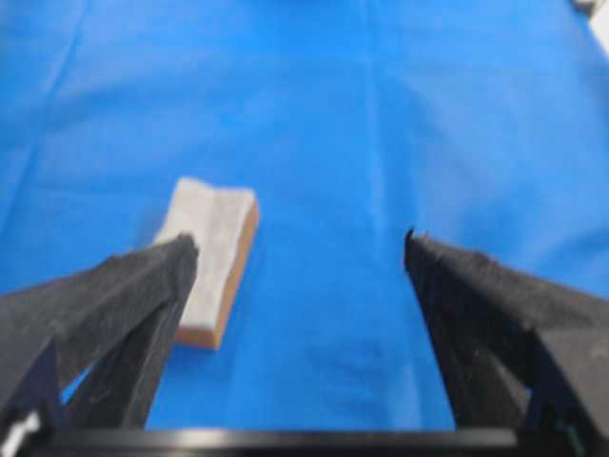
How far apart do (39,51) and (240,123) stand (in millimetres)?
190

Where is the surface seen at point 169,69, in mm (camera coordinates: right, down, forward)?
(-105, -131, 512)

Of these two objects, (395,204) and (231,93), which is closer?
(395,204)

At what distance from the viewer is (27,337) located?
93mm

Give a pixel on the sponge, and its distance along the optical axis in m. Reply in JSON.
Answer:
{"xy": [214, 262], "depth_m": 0.370}

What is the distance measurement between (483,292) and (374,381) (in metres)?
0.263

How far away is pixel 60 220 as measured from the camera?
16.36 inches

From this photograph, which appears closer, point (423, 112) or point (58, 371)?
point (58, 371)

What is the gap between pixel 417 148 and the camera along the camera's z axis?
47.6 cm

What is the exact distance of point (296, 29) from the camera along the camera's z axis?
1.826ft

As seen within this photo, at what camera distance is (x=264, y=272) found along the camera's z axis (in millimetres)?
402

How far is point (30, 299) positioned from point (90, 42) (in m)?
0.472

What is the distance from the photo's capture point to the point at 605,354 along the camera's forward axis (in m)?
0.089

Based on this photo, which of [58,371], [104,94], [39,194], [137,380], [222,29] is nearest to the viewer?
[58,371]

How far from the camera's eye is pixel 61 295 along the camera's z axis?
11.0 cm

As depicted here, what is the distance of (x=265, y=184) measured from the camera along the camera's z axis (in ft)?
1.462

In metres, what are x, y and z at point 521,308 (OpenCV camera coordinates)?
(0.038, 0.014, 0.102)

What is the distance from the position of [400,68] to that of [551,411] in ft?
1.569
